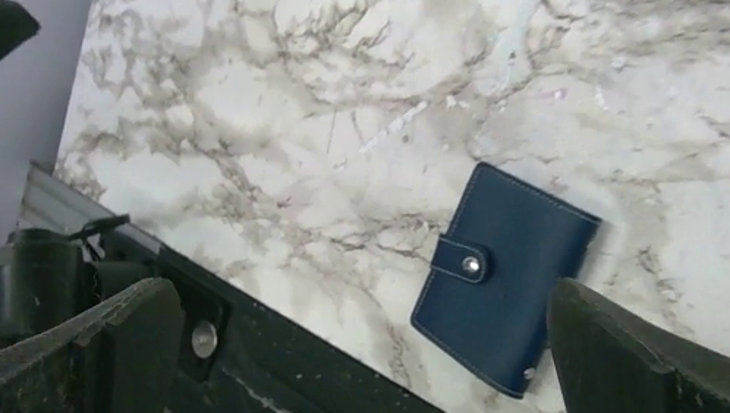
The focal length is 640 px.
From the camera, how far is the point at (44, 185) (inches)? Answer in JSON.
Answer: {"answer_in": 28.3}
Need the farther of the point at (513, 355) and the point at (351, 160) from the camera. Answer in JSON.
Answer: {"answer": "point at (351, 160)"}
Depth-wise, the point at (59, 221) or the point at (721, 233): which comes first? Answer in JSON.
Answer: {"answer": "point at (721, 233)"}
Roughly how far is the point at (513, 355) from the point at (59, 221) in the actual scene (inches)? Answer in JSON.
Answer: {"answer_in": 21.6}
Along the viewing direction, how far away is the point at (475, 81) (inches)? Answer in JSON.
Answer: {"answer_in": 14.8}
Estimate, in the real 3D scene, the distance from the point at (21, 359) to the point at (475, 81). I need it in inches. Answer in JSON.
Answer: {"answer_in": 12.5}
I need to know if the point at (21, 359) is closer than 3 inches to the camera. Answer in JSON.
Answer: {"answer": false}
